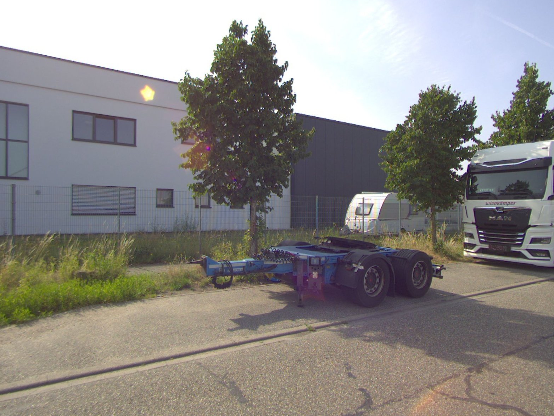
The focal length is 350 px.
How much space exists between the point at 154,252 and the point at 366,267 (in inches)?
275

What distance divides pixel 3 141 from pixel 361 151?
80.8ft

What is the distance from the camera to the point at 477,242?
1129 cm

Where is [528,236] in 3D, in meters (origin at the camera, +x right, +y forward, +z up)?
(7.16, 10.23, -0.78)

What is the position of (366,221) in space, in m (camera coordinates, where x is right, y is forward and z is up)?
(4.74, 18.76, -0.70)

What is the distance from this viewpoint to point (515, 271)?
9.77 meters

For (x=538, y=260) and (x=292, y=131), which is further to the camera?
(x=538, y=260)

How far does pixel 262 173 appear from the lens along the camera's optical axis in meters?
8.46

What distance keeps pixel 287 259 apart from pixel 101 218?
1637 centimetres

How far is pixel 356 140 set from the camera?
2978 cm

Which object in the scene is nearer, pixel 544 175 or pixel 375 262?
pixel 375 262

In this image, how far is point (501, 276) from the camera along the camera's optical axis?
9.18 metres

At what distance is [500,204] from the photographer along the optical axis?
35.2ft

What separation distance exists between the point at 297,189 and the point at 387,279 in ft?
65.8

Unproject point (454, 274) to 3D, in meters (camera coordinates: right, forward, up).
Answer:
(4.56, 9.16, -1.65)

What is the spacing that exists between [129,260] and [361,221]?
41.7ft

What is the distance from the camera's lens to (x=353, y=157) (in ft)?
97.2

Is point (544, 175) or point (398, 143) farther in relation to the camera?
point (398, 143)

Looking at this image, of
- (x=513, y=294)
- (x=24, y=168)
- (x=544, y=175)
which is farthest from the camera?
(x=24, y=168)

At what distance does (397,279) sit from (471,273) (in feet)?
13.4

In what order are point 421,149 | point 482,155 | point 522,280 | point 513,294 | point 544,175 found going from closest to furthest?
point 513,294 < point 522,280 < point 544,175 < point 482,155 < point 421,149

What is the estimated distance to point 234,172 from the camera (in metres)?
7.89

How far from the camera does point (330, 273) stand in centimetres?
612
